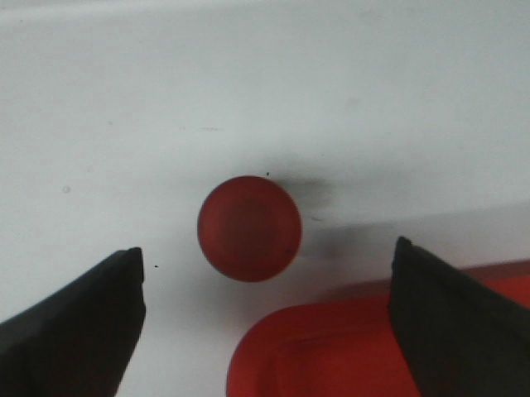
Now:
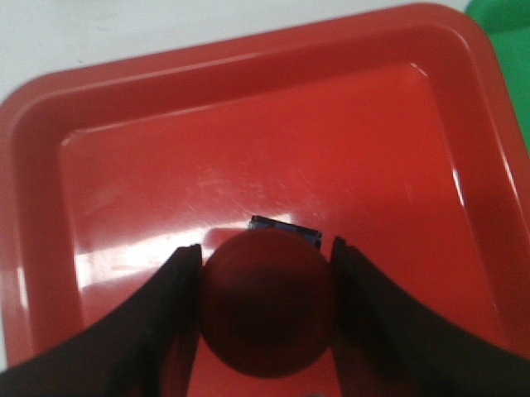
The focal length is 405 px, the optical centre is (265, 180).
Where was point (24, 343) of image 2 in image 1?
out of view
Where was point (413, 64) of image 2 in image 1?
out of view
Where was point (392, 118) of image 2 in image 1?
out of view
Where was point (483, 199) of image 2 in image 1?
out of view
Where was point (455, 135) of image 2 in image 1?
out of view
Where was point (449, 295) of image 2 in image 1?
out of view
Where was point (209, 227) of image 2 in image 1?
out of view
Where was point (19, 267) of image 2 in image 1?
out of view
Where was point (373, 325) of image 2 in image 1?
on the gripper
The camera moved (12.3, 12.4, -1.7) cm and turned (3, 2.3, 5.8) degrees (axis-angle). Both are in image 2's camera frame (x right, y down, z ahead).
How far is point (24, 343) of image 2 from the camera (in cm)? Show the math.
Same point in image 1: out of view, so can't triangulate
Depth by eye ~ 18.6 cm
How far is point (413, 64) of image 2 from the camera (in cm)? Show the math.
Same point in image 1: out of view, so can't triangulate
Depth by eye ~ 24.1 cm
